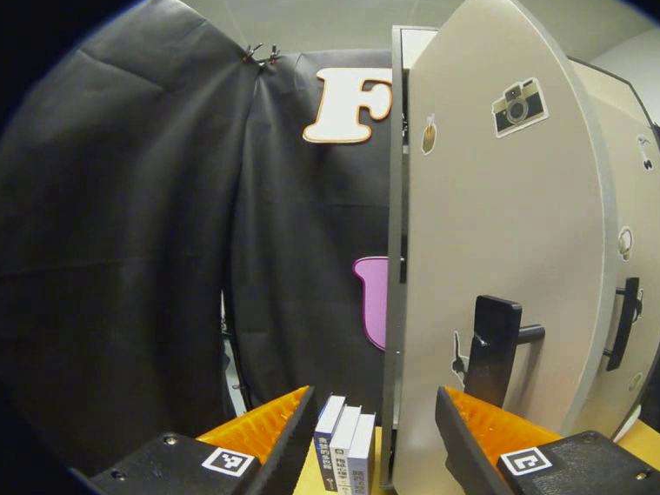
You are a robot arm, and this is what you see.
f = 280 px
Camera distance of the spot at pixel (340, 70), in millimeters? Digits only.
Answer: 678
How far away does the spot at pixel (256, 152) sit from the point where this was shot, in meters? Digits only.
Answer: 0.709
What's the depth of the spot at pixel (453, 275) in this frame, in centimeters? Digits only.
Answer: 21.0
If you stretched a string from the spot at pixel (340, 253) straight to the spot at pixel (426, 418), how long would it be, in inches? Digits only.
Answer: 20.6
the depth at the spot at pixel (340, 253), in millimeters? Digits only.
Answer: 712
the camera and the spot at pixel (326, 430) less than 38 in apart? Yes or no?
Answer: yes
